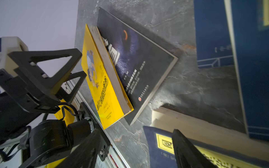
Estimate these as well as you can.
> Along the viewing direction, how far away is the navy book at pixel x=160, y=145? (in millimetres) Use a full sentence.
The range from the camera to the navy book at pixel x=160, y=145 is 122 millimetres.
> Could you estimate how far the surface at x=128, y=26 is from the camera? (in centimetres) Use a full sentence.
From the viewpoint of this photo, the surface at x=128, y=26 is 17.1 centimetres away.
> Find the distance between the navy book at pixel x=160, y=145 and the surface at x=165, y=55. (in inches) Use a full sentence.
Going straight from the navy book at pixel x=160, y=145 to the surface at x=165, y=55 covers 4.4 inches.
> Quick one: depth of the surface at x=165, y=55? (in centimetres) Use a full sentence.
Relative to the camera, the surface at x=165, y=55 sits at a depth of 12.8 centimetres.
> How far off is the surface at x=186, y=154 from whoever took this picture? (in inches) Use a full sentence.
From the lens, the surface at x=186, y=154 is about 2.7 inches away.
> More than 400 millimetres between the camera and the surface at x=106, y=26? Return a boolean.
False
